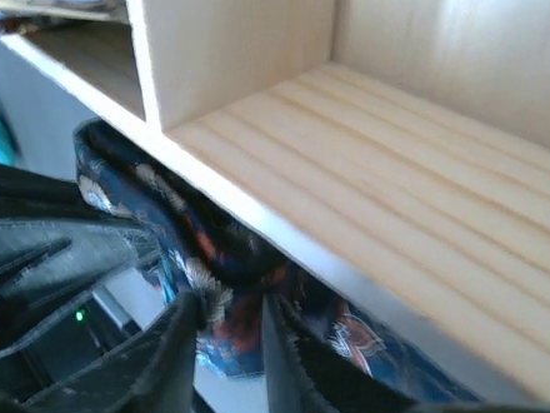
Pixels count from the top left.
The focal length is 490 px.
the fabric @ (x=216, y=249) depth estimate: 0.138 m.
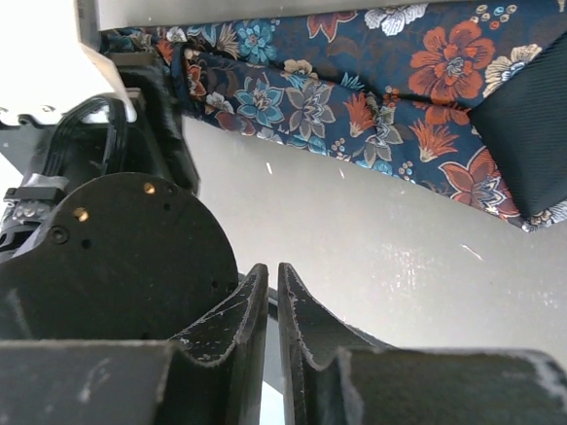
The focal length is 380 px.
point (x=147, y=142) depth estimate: 0.179 m.
